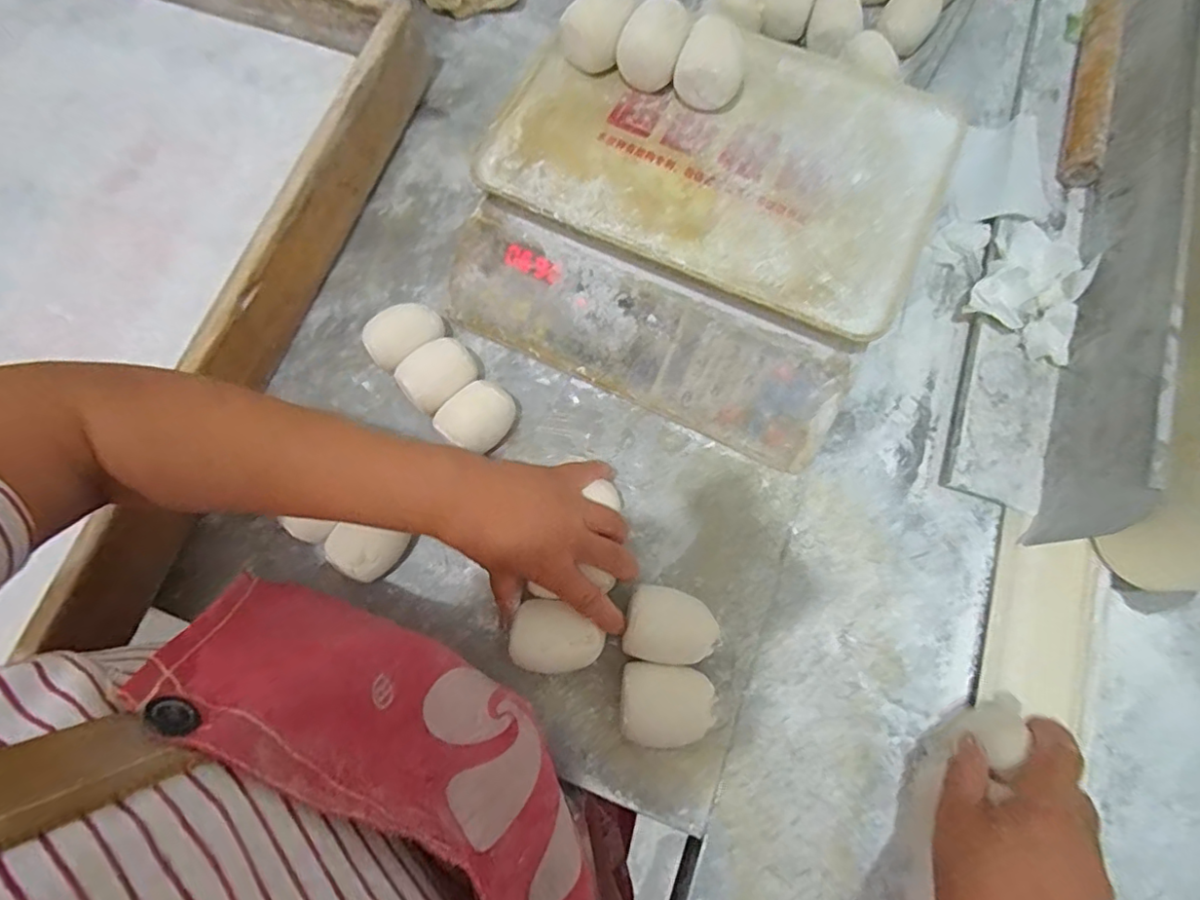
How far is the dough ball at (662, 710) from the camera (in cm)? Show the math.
Edge pixels: (619, 703), (716, 703)
True size ≈ 6.9 cm
Size in the image = 716 − 619 = 97 px
Focal length ≈ 570 px
Depth = focal length × true size / size in the image = 570 × 6.9 / 97 = 40.5 cm
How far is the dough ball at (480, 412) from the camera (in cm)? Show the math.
Edge pixels: (502, 388), (453, 445)
True size ≈ 6.2 cm
Size in the image = √((502 − 453)² + (445 − 388)²) = 75 px
Depth = focal length × true size / size in the image = 570 × 6.2 / 75 = 47.1 cm
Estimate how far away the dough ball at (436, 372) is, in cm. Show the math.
Edge pixels: (407, 398), (468, 348)
True size ≈ 6.5 cm
Size in the image = √((468 − 407)² + (398 − 348)²) = 79 px
Depth = focal length × true size / size in the image = 570 × 6.5 / 79 = 46.9 cm
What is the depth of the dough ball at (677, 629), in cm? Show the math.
Edge pixels: (622, 635), (720, 634)
True size ≈ 7.2 cm
Size in the image = √((720 − 622)² + (635 − 634)²) = 98 px
Depth = focal length × true size / size in the image = 570 × 7.2 / 98 = 41.9 cm
